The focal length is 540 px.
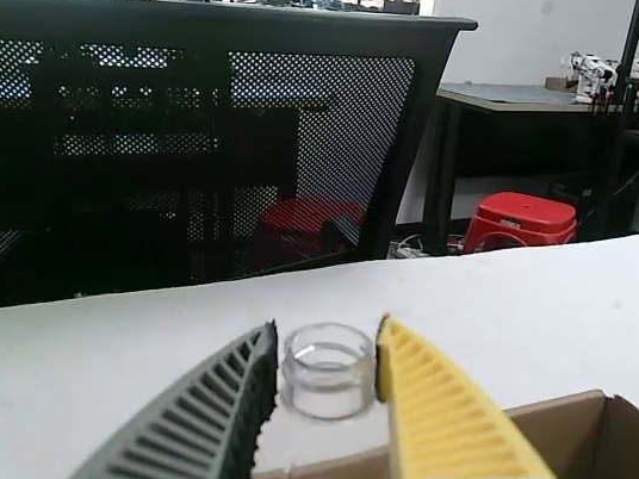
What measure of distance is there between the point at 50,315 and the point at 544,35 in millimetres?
2370

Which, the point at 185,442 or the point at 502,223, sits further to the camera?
the point at 502,223

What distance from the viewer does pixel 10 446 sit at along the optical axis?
252 millimetres

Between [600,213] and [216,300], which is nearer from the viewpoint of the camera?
[216,300]

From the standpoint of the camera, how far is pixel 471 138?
208.2 centimetres

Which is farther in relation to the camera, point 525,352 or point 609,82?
point 609,82

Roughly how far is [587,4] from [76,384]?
253.0 centimetres

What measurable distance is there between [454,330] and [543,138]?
6.536ft

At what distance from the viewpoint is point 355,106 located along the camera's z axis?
53.4 centimetres

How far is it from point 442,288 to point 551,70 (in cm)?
224.5

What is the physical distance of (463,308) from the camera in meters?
0.369

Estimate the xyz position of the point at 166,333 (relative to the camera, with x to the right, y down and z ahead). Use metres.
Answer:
(-0.094, 0.057, 0.332)

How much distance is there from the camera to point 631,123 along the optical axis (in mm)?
1740

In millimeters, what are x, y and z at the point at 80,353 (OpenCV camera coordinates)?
(-138, 66, 315)

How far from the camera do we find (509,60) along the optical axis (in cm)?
224.6

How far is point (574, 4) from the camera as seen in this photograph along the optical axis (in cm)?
220.8

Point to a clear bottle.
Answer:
(327,368)

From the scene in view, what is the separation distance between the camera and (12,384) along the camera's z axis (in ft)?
0.955

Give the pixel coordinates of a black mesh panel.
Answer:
(179, 140)
